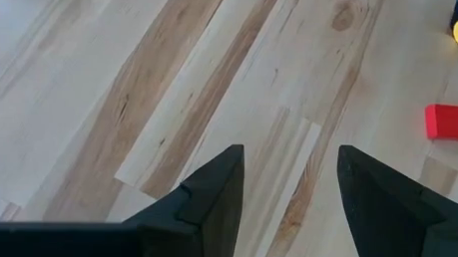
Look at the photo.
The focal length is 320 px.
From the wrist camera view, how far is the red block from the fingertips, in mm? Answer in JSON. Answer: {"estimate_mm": 231}
